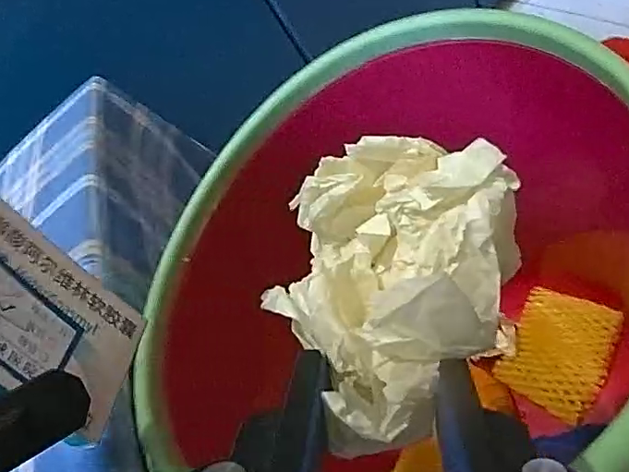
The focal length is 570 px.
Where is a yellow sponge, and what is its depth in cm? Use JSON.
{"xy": [564, 334], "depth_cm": 37.8}
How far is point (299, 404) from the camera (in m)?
0.094
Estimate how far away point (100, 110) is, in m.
0.390
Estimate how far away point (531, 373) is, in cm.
38.1
